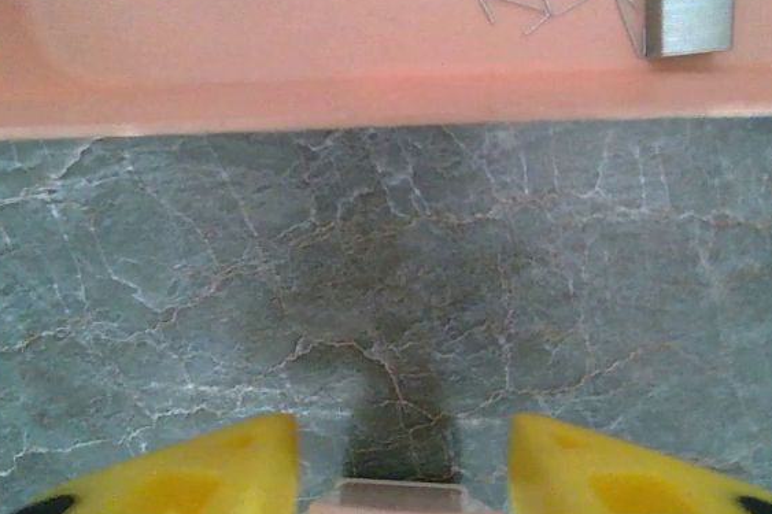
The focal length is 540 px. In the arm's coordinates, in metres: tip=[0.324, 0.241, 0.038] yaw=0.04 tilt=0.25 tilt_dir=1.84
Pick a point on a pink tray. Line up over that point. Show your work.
Pink tray: at (103, 26)
Going straight down, the gripper lands at: (411, 383)
Offset right in the image ≈ -0.056 m
Offset up in the image ≈ 0.072 m
Image right, in the arm's axes = (cos(yaw), sin(yaw)) = (cos(0.04), sin(0.04)) = (0.999, 0.040)
Image up, in the arm's axes = (-sin(yaw), cos(yaw)) = (-0.040, 0.999)
Move = offset right × image right + offset up × image up = -0.056 × (0.999, 0.040) + 0.072 × (-0.040, 0.999) = (-0.059, 0.070) m
Target = tip + move = (0.324, 0.241) + (-0.059, 0.070) = (0.265, 0.311) m
Length of the move = √((-0.059)² + 0.070²) = 0.092 m
Lined up to begin with (within 0.02 m)? 0.092 ≥ 0.02, so no
